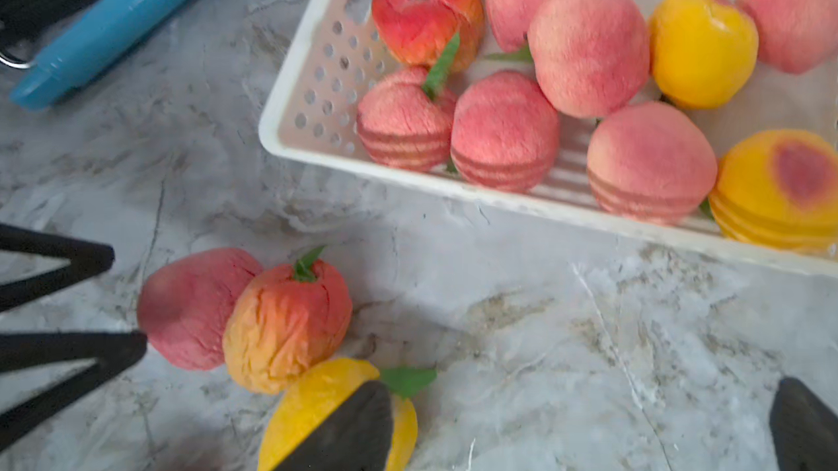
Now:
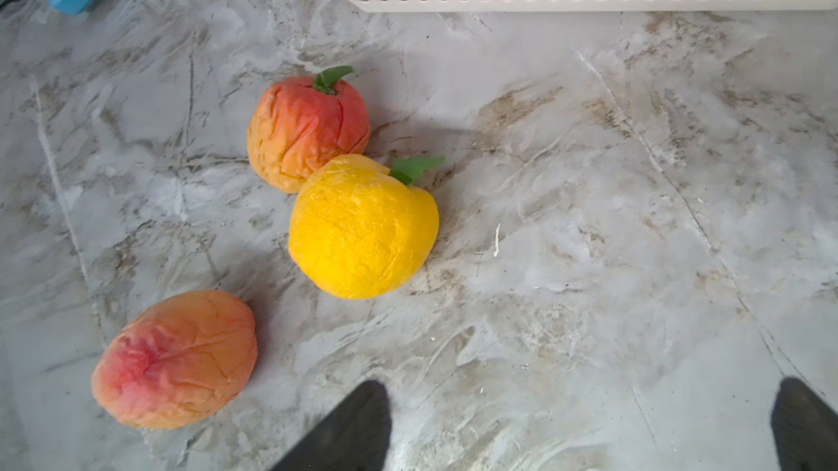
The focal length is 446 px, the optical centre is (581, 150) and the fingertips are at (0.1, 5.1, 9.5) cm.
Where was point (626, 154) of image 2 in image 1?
[609, 384]
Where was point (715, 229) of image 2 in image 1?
out of view
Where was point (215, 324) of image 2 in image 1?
out of view
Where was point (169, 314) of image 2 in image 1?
out of view
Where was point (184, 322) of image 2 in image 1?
out of view
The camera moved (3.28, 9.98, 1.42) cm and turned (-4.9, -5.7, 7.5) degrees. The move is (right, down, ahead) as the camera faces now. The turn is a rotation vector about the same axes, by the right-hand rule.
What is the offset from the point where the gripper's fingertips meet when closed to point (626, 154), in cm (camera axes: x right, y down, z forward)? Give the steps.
Match in image 1: (609, 384)
Lens distortion: small, but non-square pixels can throw off triangulation
Depth by eye ~ 25.8 cm
Right of the camera = (x - centre x) * depth / focal length = (626 - 581) * 25.8 / 446 = 2.6 cm
Down from the camera = (y - centre y) * depth / focal length = (154 - 150) * 25.8 / 446 = 0.2 cm
Offset = (right, down, depth) - fingertips = (2.6, 0.2, 25.8) - (0.1, 5.1, 9.5) = (2.5, -4.9, 16.3) cm
Would closing now pinch that exact spot? no
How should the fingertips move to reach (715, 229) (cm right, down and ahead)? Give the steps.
Match in image 1: out of view, so can't triangulate
Depth by eye ~ 23.9 cm
Right of the camera ~ 7.2 cm
Down from the camera ~ 4.0 cm
Offset = (right, down, depth) - fingertips = (7.2, 4.0, 23.9) - (0.1, 5.1, 9.5) = (7.1, -1.1, 14.4) cm
Would closing now pinch that exact spot? no
